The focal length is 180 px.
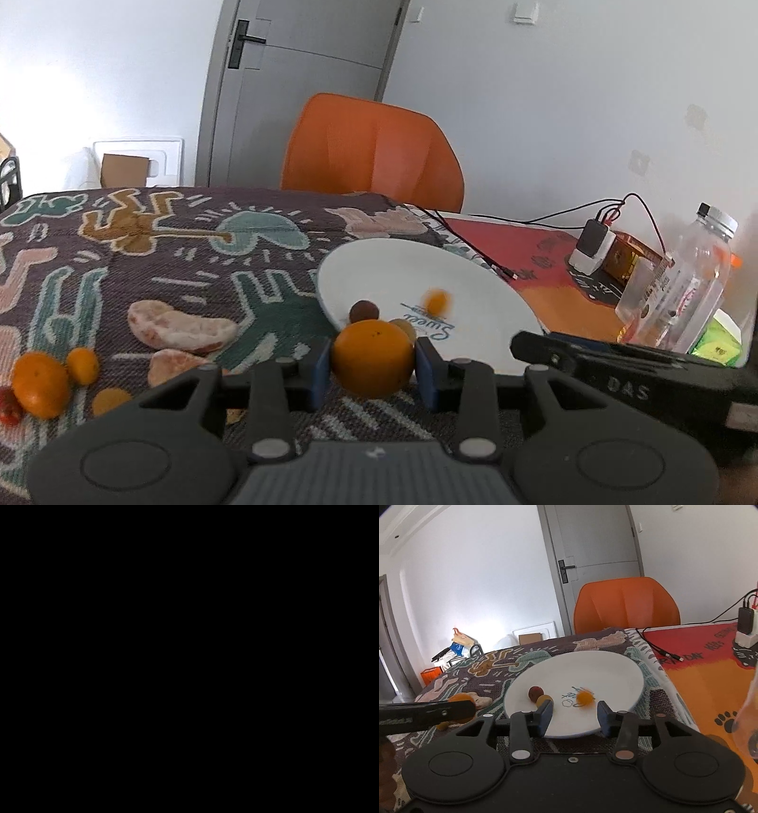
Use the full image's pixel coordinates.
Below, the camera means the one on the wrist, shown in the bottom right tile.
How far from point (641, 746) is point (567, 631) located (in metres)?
1.657

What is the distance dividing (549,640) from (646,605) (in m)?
0.474

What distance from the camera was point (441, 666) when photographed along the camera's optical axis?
176.4 centimetres

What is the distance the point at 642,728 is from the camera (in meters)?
0.082

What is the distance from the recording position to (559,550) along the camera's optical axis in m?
1.420

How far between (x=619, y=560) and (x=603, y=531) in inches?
13.20

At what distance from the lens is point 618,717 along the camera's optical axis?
0.094 m

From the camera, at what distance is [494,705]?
11.57 inches

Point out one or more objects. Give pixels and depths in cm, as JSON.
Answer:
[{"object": "brown round fruit", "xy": [535, 692], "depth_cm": 26.9}, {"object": "small orange kumquat", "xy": [584, 697], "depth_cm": 24.8}]

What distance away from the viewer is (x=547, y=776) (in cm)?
4.7

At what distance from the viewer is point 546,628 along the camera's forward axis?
1746 mm

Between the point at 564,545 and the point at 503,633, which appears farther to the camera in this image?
the point at 503,633

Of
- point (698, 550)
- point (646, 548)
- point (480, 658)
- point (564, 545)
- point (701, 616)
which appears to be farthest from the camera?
point (564, 545)

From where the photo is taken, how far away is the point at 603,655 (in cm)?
31.4

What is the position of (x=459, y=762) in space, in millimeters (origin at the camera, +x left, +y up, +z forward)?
(40, -35, 45)

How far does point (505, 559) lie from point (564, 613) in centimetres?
83.6

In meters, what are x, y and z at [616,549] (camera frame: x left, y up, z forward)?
(-0.401, 1.061, 1.397)

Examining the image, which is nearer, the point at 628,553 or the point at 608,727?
the point at 608,727
